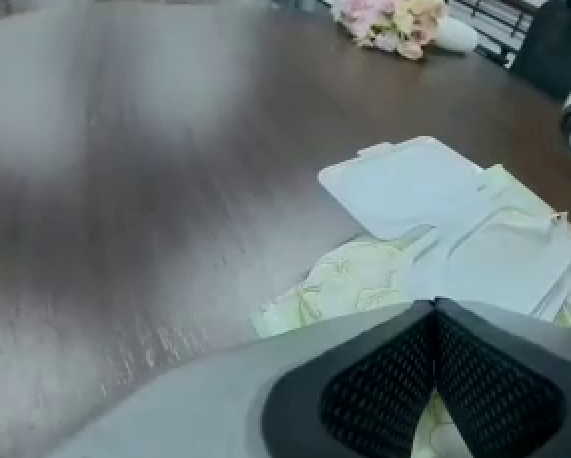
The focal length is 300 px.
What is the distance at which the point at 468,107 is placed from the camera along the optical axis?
0.349 meters

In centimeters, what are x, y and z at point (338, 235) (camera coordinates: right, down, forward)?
(3.3, 0.4, 19.8)

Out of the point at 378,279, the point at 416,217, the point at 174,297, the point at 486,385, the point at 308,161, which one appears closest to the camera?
the point at 486,385

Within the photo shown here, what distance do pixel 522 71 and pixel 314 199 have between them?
82.9cm

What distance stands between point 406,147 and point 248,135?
0.476 feet

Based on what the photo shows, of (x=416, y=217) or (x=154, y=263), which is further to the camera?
(x=416, y=217)

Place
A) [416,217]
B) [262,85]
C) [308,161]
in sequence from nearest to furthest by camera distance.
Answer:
[416,217] → [308,161] → [262,85]

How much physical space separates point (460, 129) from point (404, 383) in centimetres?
31.7

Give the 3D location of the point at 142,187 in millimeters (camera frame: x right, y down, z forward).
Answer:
(-95, -24, 212)

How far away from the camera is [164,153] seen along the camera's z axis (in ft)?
0.766

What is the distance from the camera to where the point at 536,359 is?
2.18 inches

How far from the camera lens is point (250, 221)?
202 millimetres

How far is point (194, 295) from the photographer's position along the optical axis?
170 millimetres

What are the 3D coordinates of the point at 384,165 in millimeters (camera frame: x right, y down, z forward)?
(82, -53, 246)

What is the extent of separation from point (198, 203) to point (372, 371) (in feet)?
0.522

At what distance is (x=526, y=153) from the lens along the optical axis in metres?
0.284

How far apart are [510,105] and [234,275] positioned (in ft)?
1.649

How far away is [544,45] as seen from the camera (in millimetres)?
509

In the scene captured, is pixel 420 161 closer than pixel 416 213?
No

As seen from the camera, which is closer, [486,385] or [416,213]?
[486,385]

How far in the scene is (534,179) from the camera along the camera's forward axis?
9.80 inches

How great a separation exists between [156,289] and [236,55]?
304mm

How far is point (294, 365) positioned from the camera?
7.9cm
